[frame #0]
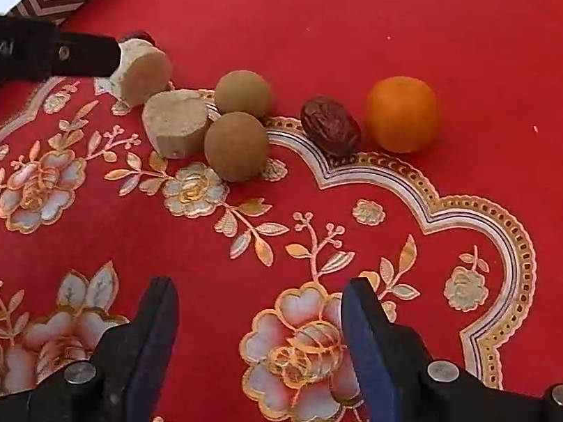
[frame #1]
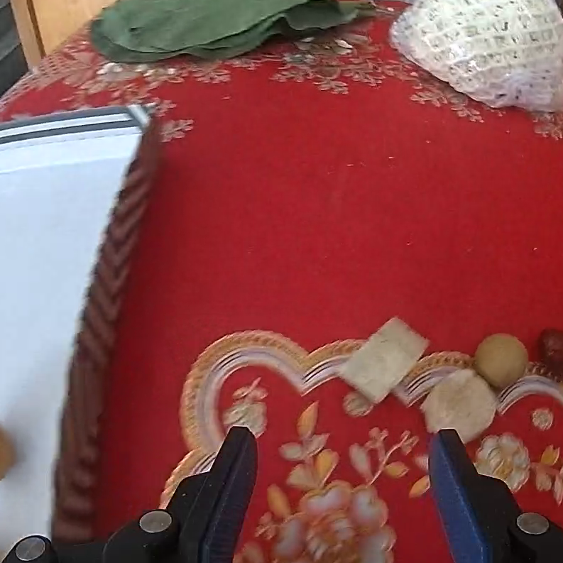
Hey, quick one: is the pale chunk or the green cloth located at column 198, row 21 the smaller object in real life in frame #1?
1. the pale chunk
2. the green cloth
1. the pale chunk

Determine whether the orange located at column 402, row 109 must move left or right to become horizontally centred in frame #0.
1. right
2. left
2. left

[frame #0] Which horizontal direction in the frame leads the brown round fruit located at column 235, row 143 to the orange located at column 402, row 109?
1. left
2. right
2. right

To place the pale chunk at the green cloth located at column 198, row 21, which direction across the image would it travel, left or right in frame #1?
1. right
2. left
2. left

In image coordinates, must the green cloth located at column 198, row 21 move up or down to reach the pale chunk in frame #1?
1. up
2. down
2. down

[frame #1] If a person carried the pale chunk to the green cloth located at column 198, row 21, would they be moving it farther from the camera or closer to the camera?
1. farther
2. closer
1. farther

